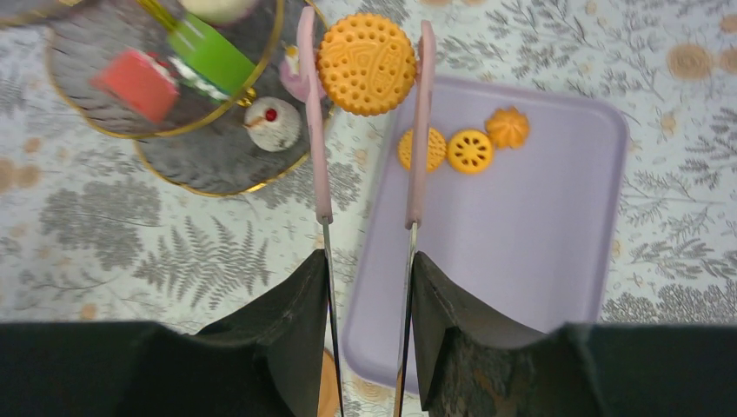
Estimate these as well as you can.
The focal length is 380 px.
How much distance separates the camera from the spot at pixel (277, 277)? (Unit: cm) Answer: 39
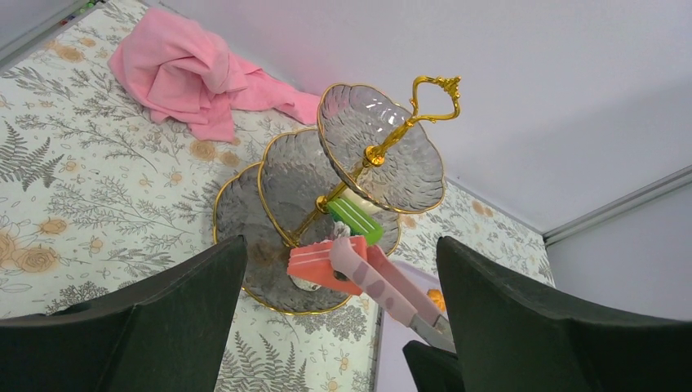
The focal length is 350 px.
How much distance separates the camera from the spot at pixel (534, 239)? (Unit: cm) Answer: 93
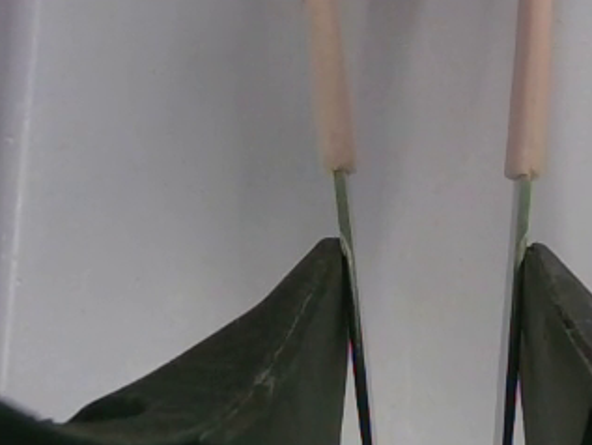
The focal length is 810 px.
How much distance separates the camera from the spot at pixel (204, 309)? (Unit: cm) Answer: 21
